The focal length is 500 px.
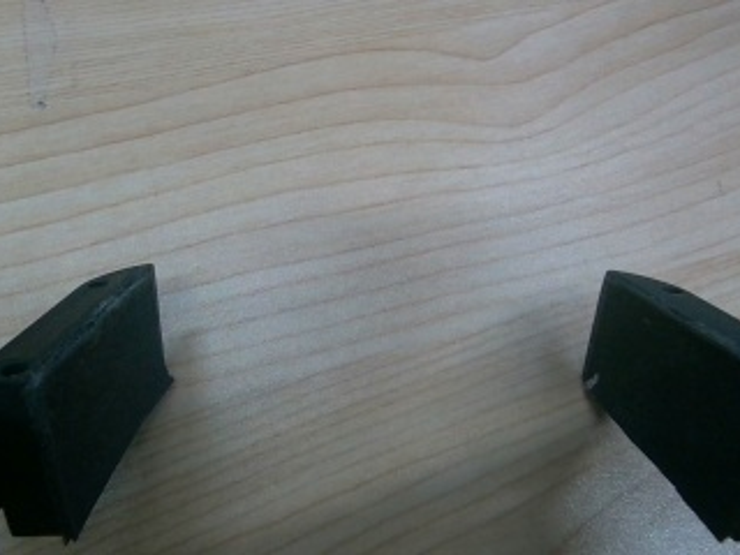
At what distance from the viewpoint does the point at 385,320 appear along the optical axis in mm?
106

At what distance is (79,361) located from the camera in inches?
2.46

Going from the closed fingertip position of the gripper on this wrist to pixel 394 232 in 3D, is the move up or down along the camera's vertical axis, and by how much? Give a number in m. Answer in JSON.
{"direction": "up", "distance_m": 0.018}

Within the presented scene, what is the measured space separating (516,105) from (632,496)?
9.5cm

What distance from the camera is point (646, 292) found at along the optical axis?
0.081 m

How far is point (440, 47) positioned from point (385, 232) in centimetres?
6.4

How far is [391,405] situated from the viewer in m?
0.099

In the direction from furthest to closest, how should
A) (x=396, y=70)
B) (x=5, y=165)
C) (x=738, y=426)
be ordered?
1. (x=396, y=70)
2. (x=5, y=165)
3. (x=738, y=426)

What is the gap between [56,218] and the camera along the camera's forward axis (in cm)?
11.0

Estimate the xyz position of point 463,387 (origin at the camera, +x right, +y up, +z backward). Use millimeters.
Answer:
(18, -22, -101)

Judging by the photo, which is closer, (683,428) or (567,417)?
(683,428)

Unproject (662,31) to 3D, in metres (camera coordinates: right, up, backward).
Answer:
(0.085, 0.072, -0.153)

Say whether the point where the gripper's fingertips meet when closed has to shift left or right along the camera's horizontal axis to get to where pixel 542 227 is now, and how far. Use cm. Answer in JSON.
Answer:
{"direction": "right", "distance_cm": 3.9}

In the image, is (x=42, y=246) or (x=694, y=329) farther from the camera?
(x=42, y=246)

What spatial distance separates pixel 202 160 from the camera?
120mm

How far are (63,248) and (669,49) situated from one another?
17.0cm

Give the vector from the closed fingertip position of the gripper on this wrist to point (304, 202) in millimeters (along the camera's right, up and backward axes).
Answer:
(-16, 25, -3)

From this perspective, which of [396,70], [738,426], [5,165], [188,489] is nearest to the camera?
[738,426]

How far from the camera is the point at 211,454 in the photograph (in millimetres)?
92

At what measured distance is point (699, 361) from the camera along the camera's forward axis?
71mm

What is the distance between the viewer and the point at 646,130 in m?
0.136

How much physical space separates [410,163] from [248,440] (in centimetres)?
7.5

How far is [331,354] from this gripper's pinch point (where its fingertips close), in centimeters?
1.7

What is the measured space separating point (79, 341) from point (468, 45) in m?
0.129

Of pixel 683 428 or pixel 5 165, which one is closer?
pixel 683 428

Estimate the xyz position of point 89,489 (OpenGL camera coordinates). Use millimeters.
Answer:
(-38, -29, -65)

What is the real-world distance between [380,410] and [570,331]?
0.044 metres
